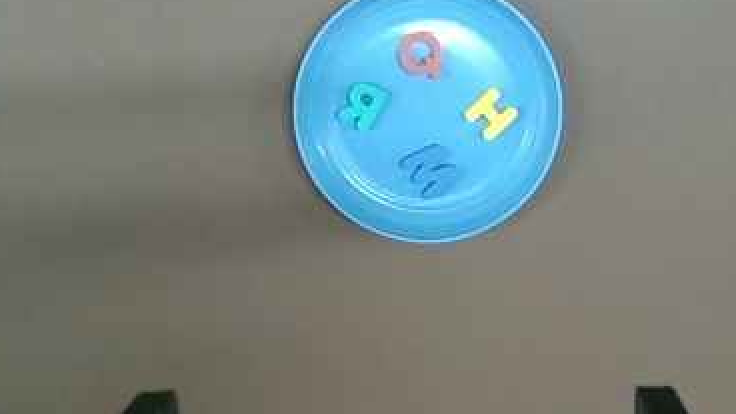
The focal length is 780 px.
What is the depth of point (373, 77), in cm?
58.1
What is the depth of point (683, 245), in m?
0.620
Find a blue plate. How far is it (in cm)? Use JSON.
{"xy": [427, 113], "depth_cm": 58.8}
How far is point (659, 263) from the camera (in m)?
0.621
